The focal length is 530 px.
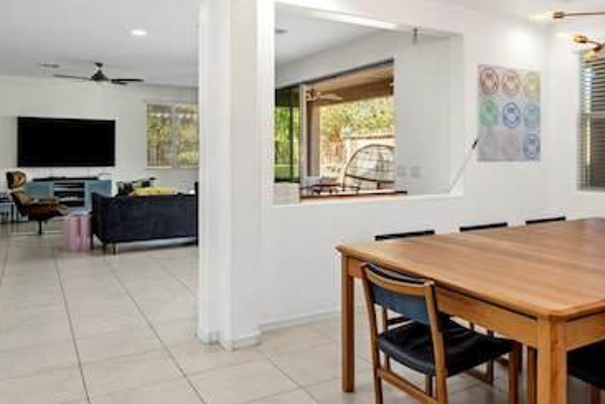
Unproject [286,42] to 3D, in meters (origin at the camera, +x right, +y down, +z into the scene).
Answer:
(-0.20, -2.07, 6.80)

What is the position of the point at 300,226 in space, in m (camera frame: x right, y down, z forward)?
(0.00, 0.18, 4.05)

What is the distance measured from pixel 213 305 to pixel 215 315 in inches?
2.7

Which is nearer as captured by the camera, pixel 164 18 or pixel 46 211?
pixel 164 18

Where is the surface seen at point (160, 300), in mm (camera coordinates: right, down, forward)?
(-1215, 851, 4894)

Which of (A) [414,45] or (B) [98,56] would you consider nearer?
(A) [414,45]

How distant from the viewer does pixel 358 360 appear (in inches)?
133

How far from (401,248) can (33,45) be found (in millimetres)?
6449

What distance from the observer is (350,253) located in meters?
2.77

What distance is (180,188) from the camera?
11.8m

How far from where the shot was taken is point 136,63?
28.1 ft

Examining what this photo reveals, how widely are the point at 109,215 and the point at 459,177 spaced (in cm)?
446

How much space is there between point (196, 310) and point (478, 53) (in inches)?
132

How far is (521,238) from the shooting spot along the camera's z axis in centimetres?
309

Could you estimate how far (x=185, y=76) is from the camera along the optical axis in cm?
986

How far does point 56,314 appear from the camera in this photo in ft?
15.0

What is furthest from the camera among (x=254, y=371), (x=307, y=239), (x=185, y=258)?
(x=185, y=258)

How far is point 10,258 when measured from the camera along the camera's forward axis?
6926mm

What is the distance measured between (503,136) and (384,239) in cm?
237

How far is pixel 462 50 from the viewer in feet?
15.3

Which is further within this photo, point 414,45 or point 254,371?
point 414,45

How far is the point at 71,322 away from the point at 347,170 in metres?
5.22

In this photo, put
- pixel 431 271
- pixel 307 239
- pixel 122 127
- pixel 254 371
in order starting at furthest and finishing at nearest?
pixel 122 127
pixel 307 239
pixel 254 371
pixel 431 271
